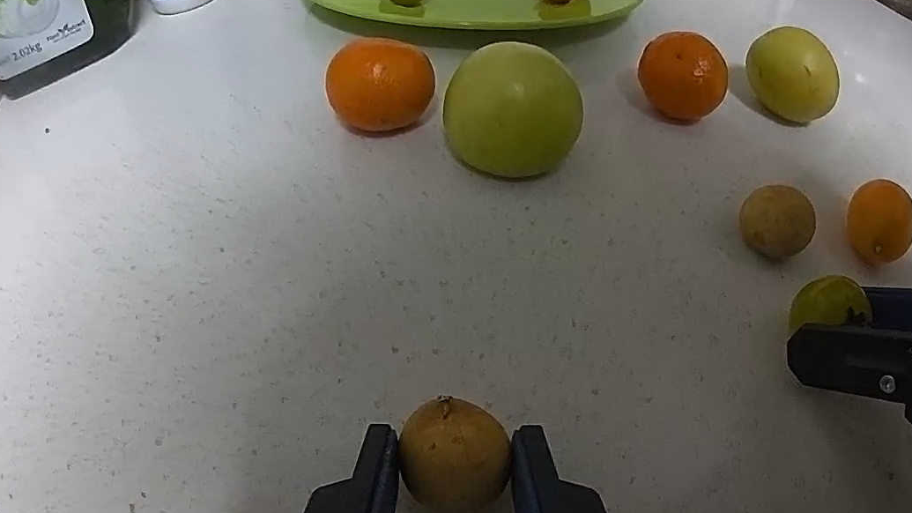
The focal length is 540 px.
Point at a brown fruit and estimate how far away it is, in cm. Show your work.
Position in the image: (452, 442)
Edge pixels: (400, 456), (508, 456)
Size in pixels = 508 − 400 = 108 px
Actual size ≈ 2.3 cm
Depth = focal length × actual size ÷ size in pixels = 540 × 2.3 ÷ 108 = 11.5 cm
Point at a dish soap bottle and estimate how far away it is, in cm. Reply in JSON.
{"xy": [36, 33], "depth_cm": 22.5}
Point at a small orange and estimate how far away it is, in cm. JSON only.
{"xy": [682, 72], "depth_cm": 19.7}
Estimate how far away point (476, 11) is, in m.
0.268
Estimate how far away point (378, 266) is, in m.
0.169
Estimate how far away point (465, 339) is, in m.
0.154
